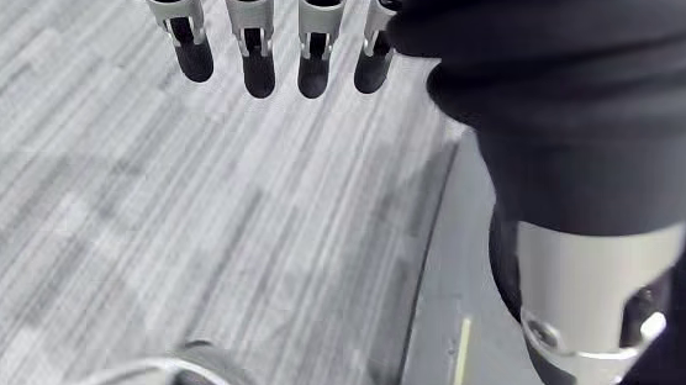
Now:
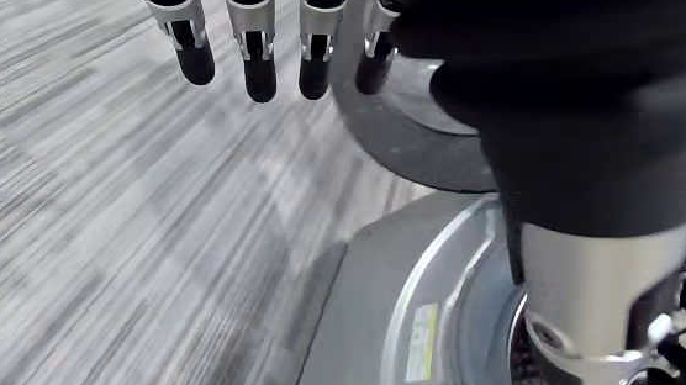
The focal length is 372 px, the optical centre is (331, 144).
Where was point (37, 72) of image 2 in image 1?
hidden
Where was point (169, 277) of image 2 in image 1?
[321, 166]
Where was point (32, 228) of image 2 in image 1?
[227, 141]
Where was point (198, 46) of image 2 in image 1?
on the gripper
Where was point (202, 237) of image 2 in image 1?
[337, 136]
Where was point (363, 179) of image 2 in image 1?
hidden
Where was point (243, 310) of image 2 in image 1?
[378, 186]
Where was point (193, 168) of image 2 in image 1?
hidden
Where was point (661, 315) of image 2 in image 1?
on the gripper
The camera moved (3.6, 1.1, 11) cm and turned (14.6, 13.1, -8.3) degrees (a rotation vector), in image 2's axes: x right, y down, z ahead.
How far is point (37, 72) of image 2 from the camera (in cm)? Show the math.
In image 1: hidden, so can't triangulate
Estimated depth: about 54.7 cm
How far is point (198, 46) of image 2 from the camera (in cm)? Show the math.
In image 1: it moves with the camera, so can't triangulate
Estimated depth: about 14.1 cm
